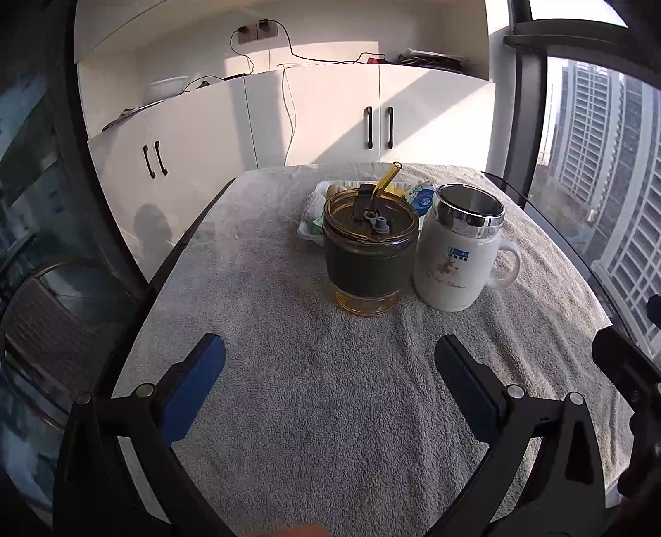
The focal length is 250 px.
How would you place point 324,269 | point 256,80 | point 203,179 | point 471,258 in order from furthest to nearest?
point 203,179
point 256,80
point 324,269
point 471,258

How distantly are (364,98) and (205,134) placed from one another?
0.503 meters

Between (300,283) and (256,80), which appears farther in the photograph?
(256,80)

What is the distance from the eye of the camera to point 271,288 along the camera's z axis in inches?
12.23

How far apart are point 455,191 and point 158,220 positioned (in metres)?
1.052

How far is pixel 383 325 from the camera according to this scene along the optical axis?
0.258m

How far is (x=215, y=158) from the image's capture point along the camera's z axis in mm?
723

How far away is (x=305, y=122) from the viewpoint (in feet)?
2.166

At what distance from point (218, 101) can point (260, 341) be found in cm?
71.8

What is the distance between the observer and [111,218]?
0.844 metres

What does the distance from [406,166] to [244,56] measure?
2.883 ft

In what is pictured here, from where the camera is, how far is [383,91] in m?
0.592

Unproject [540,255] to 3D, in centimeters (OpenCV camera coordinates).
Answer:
(35.3, -1.4, 31.6)

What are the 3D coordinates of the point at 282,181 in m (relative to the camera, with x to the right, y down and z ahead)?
(-0.109, -0.196, 0.579)

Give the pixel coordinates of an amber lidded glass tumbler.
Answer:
(369, 252)

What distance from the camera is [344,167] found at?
0.629 meters

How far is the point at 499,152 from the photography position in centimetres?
66.7

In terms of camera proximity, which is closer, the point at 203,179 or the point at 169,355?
the point at 169,355
